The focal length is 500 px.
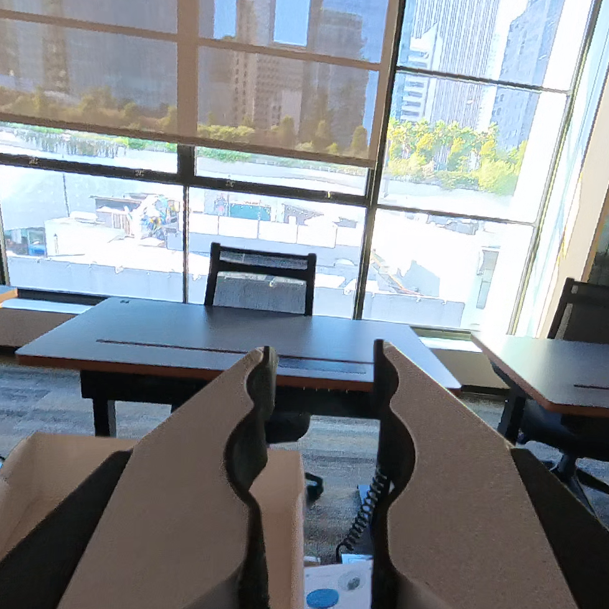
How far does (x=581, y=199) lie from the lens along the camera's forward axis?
3083 millimetres

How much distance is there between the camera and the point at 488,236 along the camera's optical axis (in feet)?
11.844

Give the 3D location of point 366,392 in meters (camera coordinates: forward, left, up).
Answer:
(1.425, -0.187, -0.276)

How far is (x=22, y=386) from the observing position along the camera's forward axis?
2946mm

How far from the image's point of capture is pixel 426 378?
0.113 m

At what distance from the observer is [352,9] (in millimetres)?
3303

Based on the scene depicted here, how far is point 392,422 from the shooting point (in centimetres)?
9.8

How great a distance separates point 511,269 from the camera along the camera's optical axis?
3655 mm

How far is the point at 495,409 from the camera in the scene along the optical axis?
3.231 metres

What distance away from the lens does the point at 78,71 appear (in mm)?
3360
